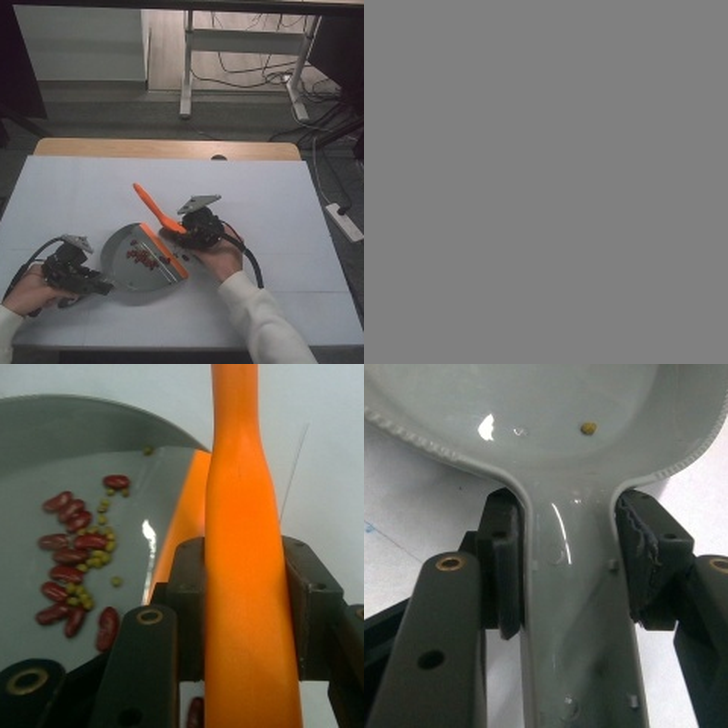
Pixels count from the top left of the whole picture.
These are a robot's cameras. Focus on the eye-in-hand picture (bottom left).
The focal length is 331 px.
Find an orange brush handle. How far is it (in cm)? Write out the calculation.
Pixel: (246, 516)
Edges: (205, 546), (282, 546)
Apparent span = 282 - 205 = 77 px
Real span ~ 2.2 cm
Distance from the camera = focal length * real span / apparent span = 331 * 2.2 / 77 = 9.5 cm
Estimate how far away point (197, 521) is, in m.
0.167
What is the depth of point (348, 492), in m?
0.183
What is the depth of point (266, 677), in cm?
7.4
